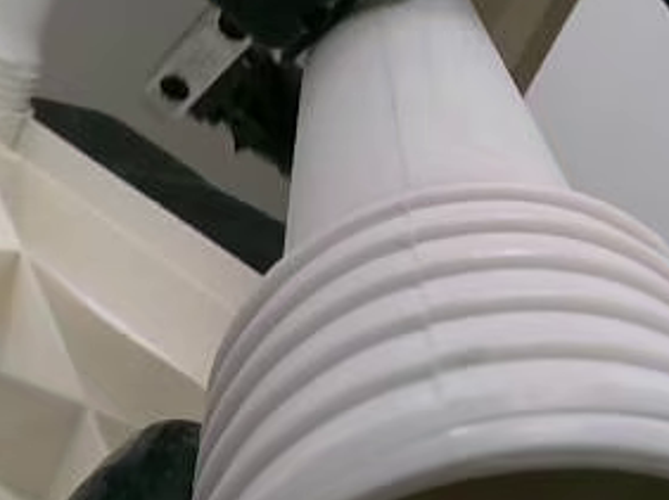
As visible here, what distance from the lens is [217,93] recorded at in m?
0.178

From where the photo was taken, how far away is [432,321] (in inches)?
2.39

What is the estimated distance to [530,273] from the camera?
0.064m

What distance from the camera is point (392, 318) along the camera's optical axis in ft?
0.201

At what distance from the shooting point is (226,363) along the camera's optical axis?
75 mm

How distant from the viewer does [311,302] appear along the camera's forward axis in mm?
68

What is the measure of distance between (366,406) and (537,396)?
0.034ft

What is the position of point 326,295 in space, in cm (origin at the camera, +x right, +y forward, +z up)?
(0.0, 6.7, -0.3)

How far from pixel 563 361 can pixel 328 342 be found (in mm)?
16

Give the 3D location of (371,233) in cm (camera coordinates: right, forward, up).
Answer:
(0.3, 7.0, 0.1)

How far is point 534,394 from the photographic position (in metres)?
0.054

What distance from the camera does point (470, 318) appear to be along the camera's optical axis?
6.0 centimetres

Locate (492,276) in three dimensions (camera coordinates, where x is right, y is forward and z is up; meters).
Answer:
(0.011, 0.064, -0.002)

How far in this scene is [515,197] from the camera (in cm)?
7.3
